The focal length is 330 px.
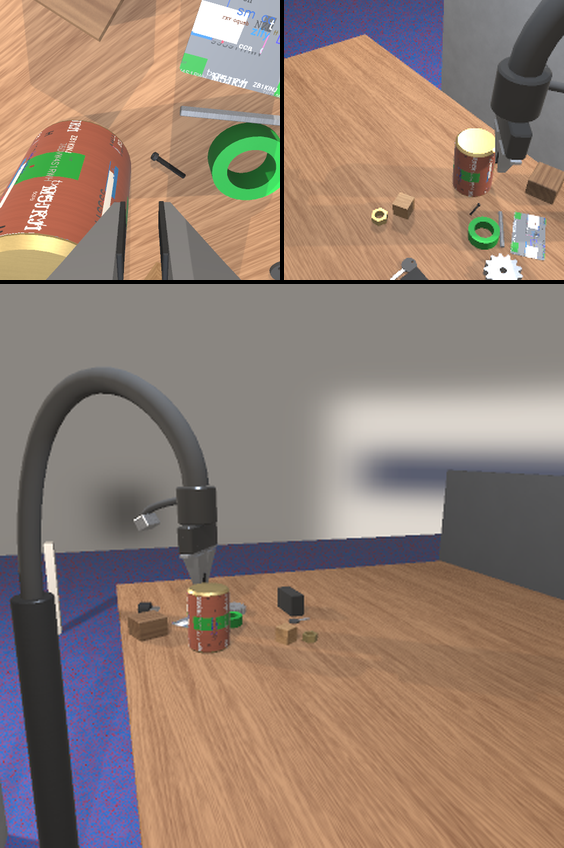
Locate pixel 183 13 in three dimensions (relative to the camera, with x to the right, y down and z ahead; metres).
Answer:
(0.025, -0.072, 0.189)

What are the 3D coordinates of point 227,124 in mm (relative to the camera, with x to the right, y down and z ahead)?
(59, -10, 224)

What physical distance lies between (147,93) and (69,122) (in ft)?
0.179

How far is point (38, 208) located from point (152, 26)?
0.120 metres

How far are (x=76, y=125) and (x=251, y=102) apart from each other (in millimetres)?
115

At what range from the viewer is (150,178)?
0.248 m

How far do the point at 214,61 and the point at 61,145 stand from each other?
0.105 metres

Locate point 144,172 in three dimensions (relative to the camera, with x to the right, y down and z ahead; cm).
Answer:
(0.3, 2.5, 24.6)

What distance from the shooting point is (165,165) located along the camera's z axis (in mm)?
237

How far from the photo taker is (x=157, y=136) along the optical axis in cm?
23.0

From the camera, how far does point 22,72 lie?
0.208m

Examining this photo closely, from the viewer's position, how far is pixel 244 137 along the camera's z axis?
8.20 inches

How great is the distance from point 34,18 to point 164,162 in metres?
0.126

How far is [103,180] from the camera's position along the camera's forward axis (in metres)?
0.178

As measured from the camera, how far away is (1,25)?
19.4cm

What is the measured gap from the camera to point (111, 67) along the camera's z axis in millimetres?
205

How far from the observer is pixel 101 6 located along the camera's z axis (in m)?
0.152

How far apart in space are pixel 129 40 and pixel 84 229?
0.114 m
